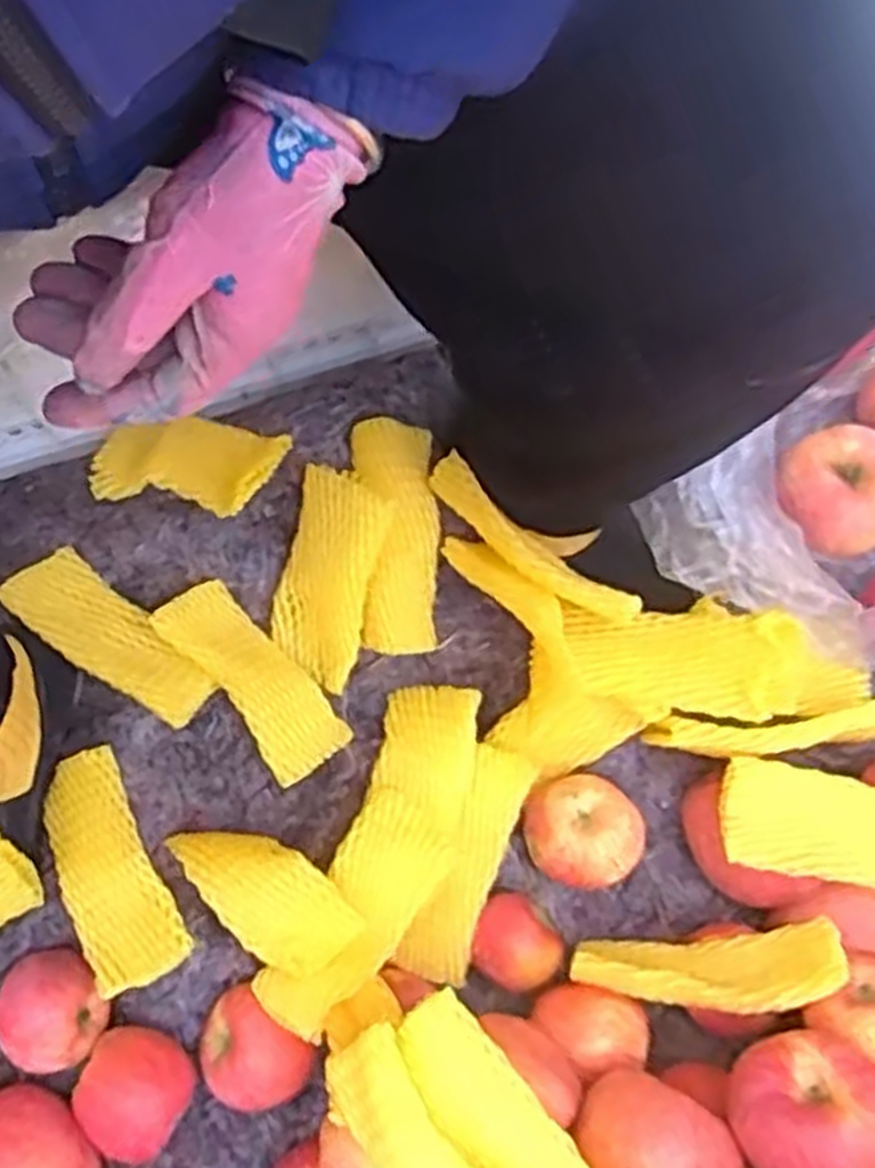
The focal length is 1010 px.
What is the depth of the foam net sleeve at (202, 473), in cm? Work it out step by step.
Edges: (96, 450), (272, 476)
Actual span ≈ 12.2 cm
Span in pixels = sqrt((272 - 96)^2 + (476 - 450)^2) = 178 px
Distance from the camera = focal length * actual span / span in pixels = 1010 * 12.2 / 178 = 69.2 cm
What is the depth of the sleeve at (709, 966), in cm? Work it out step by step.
Edges: (570, 979), (845, 952)
Actual span ≈ 16.1 cm
Span in pixels = sqrt((845 - 570)^2 + (979 - 952)^2) = 276 px
Distance from the camera = focal length * actual span / span in pixels = 1010 * 16.1 / 276 = 58.9 cm
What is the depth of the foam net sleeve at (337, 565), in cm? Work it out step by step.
Edges: (353, 477), (305, 672)
Actual span ≈ 13.3 cm
Span in pixels = sqrt((353 - 305)^2 + (672 - 477)^2) = 201 px
Distance from the camera = focal length * actual span / span in pixels = 1010 * 13.3 / 201 = 66.8 cm
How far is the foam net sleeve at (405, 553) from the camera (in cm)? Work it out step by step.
Edges: (391, 418), (406, 655)
Actual span ≈ 15.7 cm
Span in pixels = sqrt((406 - 391)^2 + (655 - 418)^2) = 237 px
Distance from the camera = focal length * actual span / span in pixels = 1010 * 15.7 / 237 = 66.9 cm
